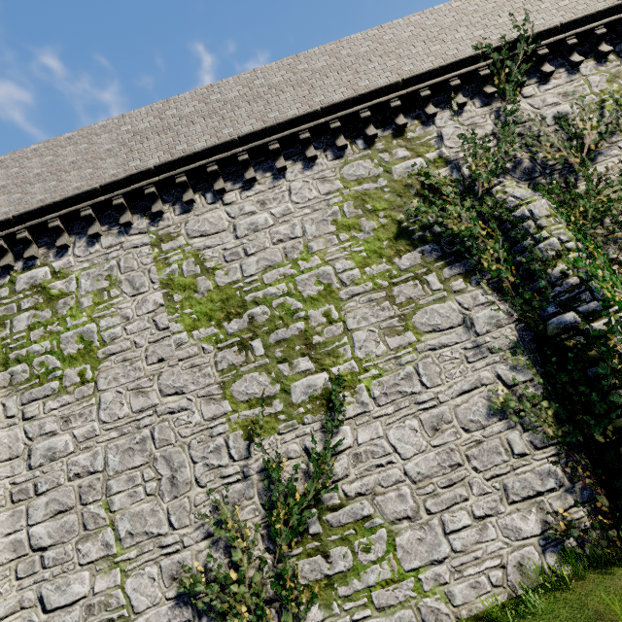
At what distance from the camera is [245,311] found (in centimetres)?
851

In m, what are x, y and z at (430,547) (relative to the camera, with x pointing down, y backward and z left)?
(5.13, -6.74, -2.58)

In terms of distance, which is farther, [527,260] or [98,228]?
[98,228]

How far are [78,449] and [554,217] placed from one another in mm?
13505

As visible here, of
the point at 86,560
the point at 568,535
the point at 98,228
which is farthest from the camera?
the point at 98,228

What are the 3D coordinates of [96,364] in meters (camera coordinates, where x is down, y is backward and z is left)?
(1.46, -8.39, 5.78)

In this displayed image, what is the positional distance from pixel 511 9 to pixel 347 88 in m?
6.18

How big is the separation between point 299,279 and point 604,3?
13288 millimetres

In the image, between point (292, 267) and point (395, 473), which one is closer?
point (395, 473)

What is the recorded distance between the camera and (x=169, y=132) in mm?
9773

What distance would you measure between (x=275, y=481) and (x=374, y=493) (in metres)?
2.28

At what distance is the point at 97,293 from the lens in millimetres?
8977

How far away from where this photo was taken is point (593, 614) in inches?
211

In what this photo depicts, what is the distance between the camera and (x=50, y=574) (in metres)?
7.11

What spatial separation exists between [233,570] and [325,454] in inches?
125

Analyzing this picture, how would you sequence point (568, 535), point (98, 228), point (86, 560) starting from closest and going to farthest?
point (568, 535) → point (86, 560) → point (98, 228)

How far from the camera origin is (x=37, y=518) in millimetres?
7453

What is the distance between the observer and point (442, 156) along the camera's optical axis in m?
9.41

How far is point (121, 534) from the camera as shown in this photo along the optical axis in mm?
7234

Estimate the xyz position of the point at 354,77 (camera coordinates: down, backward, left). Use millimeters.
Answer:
(-7410, -9859, -1371)

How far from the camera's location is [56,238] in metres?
9.43

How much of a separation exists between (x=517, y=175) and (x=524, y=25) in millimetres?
4893
